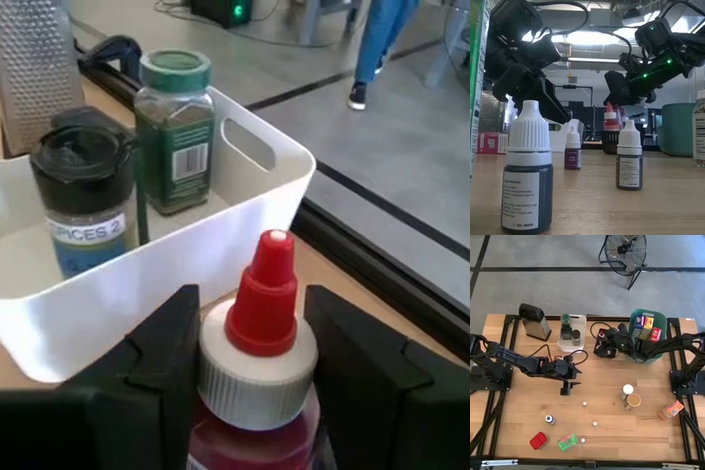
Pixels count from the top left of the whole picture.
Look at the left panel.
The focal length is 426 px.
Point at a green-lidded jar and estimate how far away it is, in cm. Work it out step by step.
Position in the image: (175, 128)
Edges: (175, 50), (175, 213)
Apparent size = 213 − 50 = 163 px
True size ≈ 11.2 cm
Depth = focal length × true size ÷ apparent size = 426 × 11.2 ÷ 163 = 29.3 cm
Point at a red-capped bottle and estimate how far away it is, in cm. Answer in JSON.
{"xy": [256, 342], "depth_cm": 8.7}
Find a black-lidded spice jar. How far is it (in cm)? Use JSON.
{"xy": [82, 183], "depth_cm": 17.6}
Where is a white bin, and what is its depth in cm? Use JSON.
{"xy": [61, 307], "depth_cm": 17.6}
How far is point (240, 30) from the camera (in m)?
3.256
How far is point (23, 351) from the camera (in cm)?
19.3
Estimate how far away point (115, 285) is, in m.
0.190
